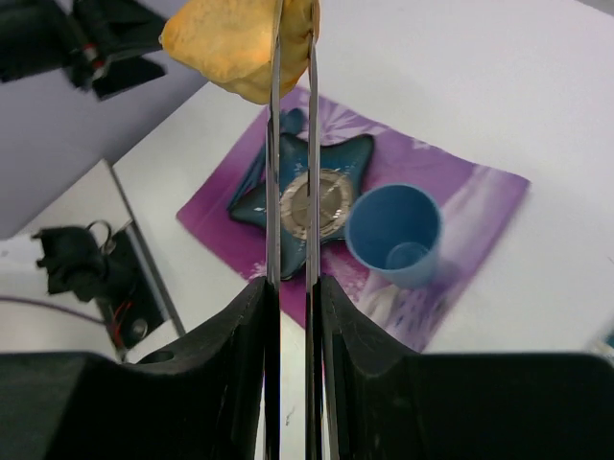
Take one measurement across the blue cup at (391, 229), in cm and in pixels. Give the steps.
Actual size: about 8.8 cm
Edge pixels: (351, 209), (438, 252)
Apparent size = sqrt((438 - 351)^2 + (252 - 209)^2) = 97 px
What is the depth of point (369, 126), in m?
0.527
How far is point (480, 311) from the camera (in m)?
0.403
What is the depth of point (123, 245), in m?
0.627
